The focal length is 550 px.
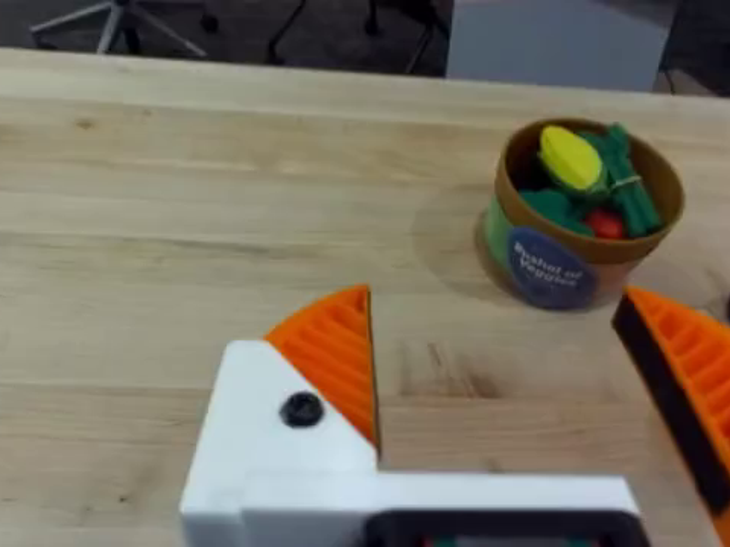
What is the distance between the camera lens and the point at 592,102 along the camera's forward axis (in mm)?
490

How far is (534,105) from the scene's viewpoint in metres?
0.486

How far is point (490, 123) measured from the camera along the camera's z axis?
0.483 m

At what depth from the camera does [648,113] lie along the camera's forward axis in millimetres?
490
